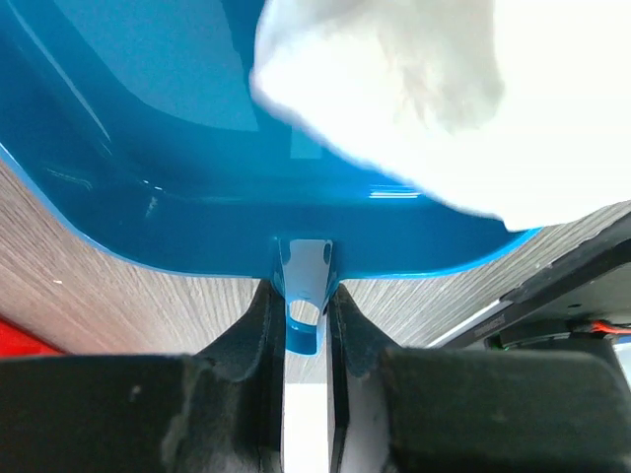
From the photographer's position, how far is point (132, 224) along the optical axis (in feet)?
0.35

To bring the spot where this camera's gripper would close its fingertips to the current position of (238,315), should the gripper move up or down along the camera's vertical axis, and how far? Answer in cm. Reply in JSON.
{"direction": "down", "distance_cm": 2.6}

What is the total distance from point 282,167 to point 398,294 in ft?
0.35

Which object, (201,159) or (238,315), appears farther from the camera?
(238,315)

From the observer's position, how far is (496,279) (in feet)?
0.60

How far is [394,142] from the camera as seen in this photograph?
8.3cm

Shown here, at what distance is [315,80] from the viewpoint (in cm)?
7.7

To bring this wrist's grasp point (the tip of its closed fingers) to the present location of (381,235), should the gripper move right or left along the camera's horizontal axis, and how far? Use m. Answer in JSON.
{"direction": "right", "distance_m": 0.023}

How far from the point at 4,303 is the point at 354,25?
220 mm

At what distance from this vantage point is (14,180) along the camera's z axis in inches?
4.33

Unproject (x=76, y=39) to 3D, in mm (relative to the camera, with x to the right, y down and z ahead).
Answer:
(-50, -42, 80)

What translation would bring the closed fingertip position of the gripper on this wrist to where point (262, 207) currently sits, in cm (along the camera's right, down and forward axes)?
(-1.4, -2.8, -2.7)

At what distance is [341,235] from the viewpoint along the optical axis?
0.388 feet

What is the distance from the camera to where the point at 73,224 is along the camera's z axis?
0.09 m

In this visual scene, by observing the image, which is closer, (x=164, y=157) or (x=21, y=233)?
(x=164, y=157)

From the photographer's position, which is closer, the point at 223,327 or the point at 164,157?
the point at 164,157

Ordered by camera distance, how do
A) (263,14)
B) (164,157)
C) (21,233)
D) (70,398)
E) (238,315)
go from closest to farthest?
(70,398) < (263,14) < (164,157) < (21,233) < (238,315)

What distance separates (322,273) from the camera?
4.74 inches

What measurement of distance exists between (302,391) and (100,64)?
465 millimetres

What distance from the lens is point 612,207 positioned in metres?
0.13

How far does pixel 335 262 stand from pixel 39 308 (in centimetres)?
17.9

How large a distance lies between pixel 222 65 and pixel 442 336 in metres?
0.24

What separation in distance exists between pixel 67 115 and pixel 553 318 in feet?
0.77

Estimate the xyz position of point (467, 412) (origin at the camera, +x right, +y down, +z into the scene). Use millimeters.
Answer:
(12, 14, 31)

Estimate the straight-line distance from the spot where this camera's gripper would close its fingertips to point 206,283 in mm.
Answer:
56

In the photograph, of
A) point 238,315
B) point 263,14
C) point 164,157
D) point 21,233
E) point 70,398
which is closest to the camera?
point 70,398

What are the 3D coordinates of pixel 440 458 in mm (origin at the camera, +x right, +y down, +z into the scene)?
(10, 17, 30)
